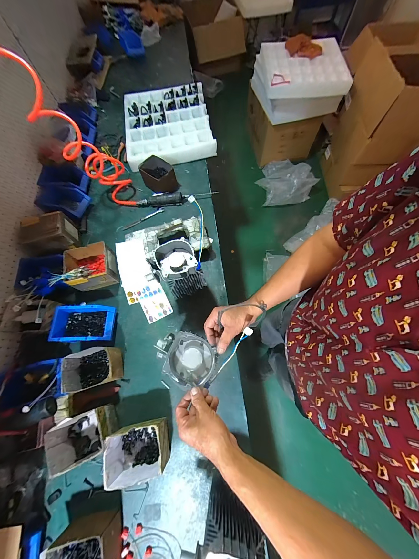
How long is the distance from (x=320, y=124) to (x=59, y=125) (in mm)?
1932

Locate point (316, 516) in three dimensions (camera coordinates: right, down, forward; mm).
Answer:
(139, 306, 259)

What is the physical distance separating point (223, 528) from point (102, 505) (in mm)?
360

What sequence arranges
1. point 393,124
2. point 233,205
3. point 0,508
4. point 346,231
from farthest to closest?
1. point 233,205
2. point 393,124
3. point 0,508
4. point 346,231

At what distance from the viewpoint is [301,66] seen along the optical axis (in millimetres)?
1315

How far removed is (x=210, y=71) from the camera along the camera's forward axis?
6.636ft

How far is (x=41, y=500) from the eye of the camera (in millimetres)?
554

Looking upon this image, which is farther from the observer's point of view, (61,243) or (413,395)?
(61,243)

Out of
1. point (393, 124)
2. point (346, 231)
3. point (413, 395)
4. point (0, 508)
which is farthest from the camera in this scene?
point (393, 124)

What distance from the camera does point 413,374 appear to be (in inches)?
6.55

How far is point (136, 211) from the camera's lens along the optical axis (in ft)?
2.950

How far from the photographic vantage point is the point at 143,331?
71.6cm

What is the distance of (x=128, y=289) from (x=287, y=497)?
678 mm

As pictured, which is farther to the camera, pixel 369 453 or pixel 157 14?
pixel 157 14

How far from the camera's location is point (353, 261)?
24.8 centimetres

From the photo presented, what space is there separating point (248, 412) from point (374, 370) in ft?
4.187

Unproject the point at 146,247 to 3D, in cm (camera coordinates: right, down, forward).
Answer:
(-23.8, -12.1, 76.1)

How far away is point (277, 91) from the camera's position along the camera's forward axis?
128.6cm

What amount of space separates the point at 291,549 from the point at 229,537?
257 millimetres

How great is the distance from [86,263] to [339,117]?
2256 millimetres

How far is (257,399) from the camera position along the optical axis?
1.274m

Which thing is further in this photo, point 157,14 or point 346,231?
point 157,14

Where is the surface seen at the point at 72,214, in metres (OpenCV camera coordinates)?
(-0.569, -0.269, 0.830)
